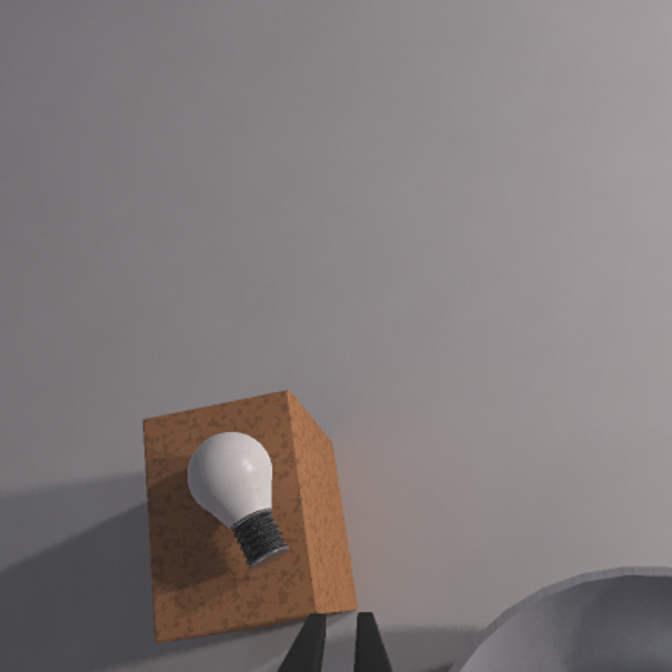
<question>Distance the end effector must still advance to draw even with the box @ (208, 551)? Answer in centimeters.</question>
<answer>About 7.8 cm.</answer>
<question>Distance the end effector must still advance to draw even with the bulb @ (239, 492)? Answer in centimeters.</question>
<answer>About 6.3 cm.</answer>
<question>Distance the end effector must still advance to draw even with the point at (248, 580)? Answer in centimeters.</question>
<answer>About 7.3 cm.</answer>
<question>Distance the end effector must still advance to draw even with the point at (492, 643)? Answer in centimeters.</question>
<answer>About 9.6 cm.</answer>
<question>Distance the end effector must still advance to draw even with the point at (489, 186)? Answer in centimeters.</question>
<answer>About 23.3 cm.</answer>
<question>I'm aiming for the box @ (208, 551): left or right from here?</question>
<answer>Left.</answer>
